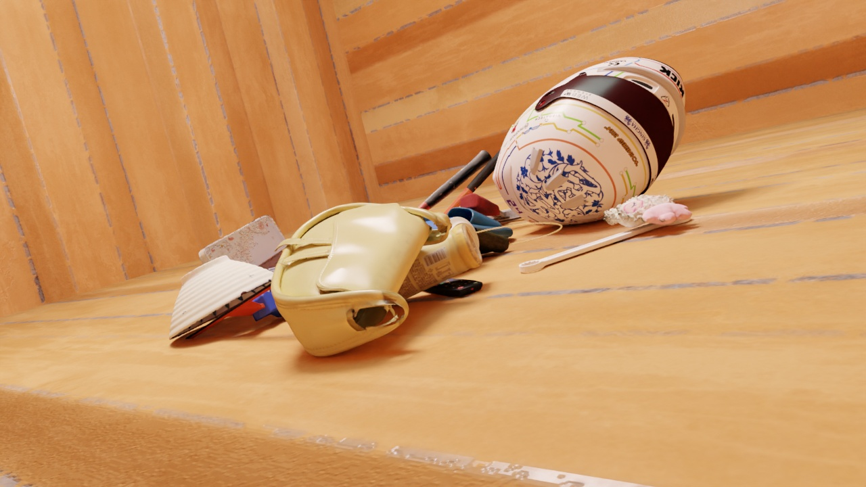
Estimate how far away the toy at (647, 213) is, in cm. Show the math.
Opposite edges: (603, 217), (688, 209)
Physical size across the line of sight ~ 11.4 cm
Size in pixels = sqrt((688 - 603)**2 + (217 - 209)**2) = 85 px
Focal length ~ 620 px
Depth = focal length * physical size / size in pixels = 620 * 11.4 / 85 = 83.2 cm
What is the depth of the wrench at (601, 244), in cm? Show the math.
Opposite edges: (520, 272), (689, 219)
Physical size across the line of sight ~ 23.6 cm
Size in pixels = sqrt((689 - 520)**2 + (272 - 219)**2) = 177 px
Depth = focal length * physical size / size in pixels = 620 * 23.6 / 177 = 82.7 cm
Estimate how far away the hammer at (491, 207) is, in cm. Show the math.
Opposite edges: (461, 197), (517, 219)
Physical size across the line of sight ~ 11.7 cm
Size in pixels = sqrt((517 - 461)**2 + (219 - 197)**2) = 60 px
Depth = focal length * physical size / size in pixels = 620 * 11.7 / 60 = 120.9 cm
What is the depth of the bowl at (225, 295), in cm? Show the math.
Opposite edges: (169, 331), (272, 272)
Physical size across the line of sight ~ 17.3 cm
Size in pixels = sqrt((272 - 169)**2 + (331 - 272)**2) = 119 px
Depth = focal length * physical size / size in pixels = 620 * 17.3 / 119 = 90.1 cm
